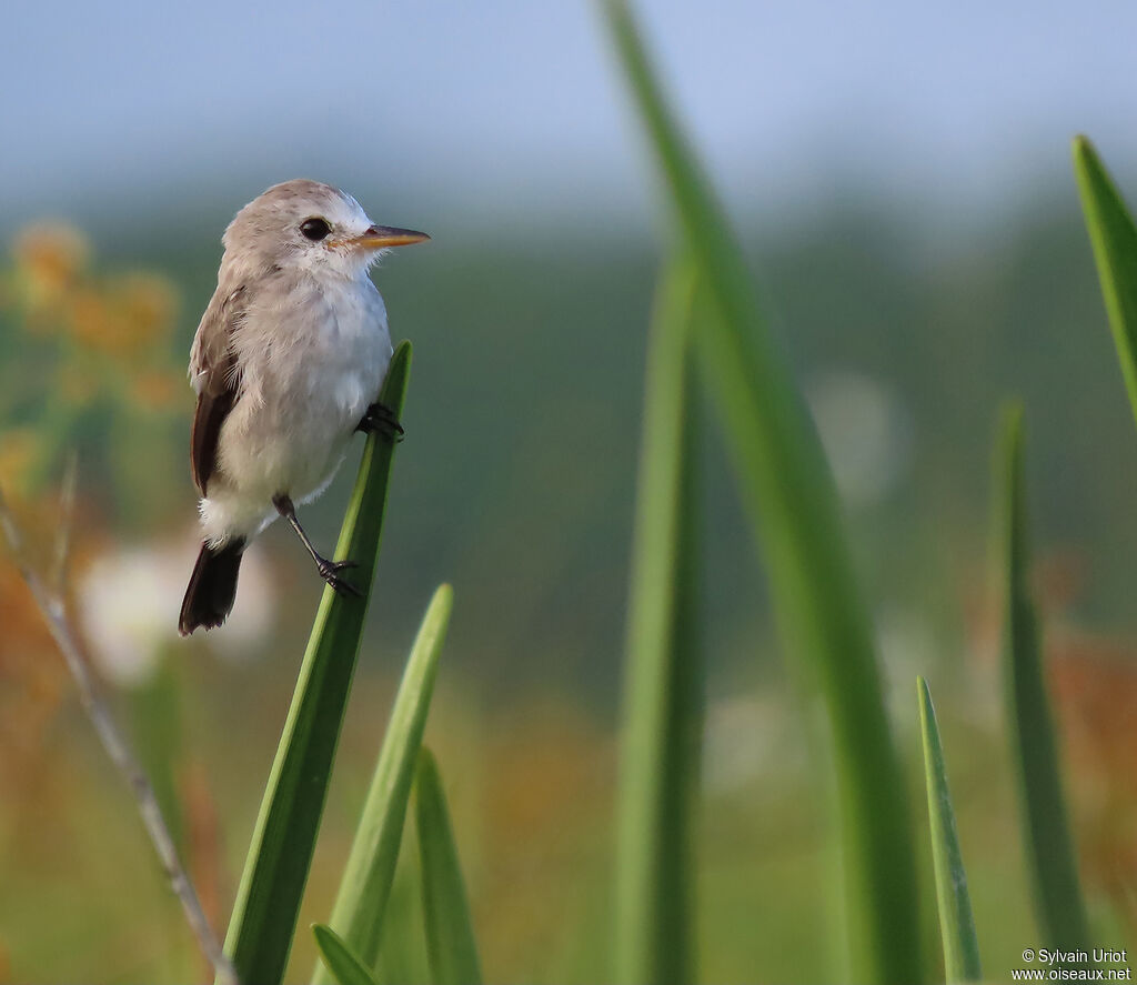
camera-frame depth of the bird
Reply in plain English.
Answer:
It's 44.3 cm away.
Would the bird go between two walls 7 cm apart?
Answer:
yes
